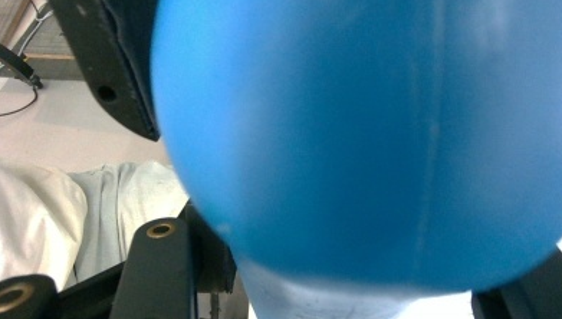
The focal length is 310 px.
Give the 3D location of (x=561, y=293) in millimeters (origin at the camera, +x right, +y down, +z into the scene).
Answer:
(52, 25, 56)

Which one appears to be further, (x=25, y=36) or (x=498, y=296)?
(x=25, y=36)

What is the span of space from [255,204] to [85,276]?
416 millimetres

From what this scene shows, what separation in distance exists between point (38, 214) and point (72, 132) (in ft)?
3.39

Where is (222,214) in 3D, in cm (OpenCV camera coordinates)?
(-1.1, 1.1, 6.0)

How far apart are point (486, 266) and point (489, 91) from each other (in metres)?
0.03

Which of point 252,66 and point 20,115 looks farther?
point 20,115

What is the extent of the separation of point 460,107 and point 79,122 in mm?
1437

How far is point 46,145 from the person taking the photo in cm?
118.6

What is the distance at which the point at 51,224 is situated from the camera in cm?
34.2

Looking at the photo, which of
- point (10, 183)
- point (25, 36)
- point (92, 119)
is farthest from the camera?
point (25, 36)

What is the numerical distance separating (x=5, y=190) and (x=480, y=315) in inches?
16.63

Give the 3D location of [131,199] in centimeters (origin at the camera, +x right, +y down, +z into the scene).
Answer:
(-21.1, 5.6, 44.7)

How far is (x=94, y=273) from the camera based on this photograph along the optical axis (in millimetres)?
387

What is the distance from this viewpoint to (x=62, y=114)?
1.25 metres

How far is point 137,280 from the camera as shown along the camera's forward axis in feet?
0.20

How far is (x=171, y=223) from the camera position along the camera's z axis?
8.1 centimetres

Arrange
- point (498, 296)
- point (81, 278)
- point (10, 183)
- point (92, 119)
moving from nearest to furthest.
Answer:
point (498, 296) → point (10, 183) → point (81, 278) → point (92, 119)

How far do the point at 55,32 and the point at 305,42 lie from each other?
6.037 ft

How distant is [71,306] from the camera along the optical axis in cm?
6.9

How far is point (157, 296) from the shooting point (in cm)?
5.9

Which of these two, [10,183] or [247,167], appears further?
[10,183]

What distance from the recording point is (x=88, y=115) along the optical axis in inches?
48.88
